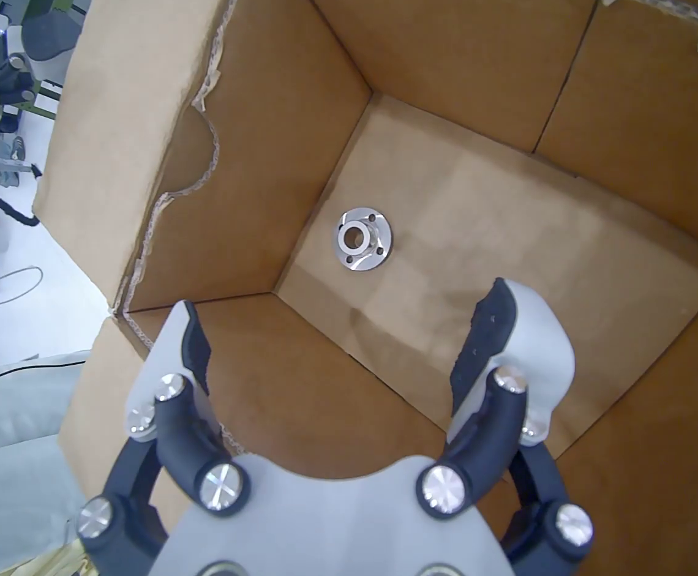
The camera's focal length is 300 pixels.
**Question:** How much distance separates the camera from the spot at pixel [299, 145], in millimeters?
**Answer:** 219 millimeters, roughly.

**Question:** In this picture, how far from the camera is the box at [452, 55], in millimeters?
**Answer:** It's roughly 144 millimeters from the lens.

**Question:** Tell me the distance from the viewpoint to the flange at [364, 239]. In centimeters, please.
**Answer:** About 24.4 centimeters from the camera.

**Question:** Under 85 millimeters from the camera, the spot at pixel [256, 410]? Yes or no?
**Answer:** No.

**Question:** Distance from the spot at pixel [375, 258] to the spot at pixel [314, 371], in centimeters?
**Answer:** My estimate is 10.8 centimeters.

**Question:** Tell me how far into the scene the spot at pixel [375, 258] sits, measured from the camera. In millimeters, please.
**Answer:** About 257 millimeters.

